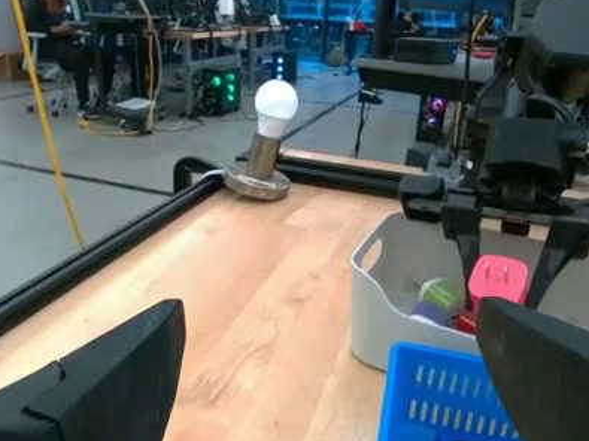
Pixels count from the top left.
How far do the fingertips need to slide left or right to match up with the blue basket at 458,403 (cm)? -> 9.8 cm right
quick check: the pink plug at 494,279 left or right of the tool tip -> Right
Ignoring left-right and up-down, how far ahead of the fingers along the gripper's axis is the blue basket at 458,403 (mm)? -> 150 mm
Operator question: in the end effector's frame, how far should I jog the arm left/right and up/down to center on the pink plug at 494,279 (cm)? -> 13.7 cm right, 9.3 cm down
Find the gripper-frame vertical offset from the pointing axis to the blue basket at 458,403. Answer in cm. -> 14.9 cm down
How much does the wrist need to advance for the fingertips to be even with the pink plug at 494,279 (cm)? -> 21.2 cm
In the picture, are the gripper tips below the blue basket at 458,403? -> No
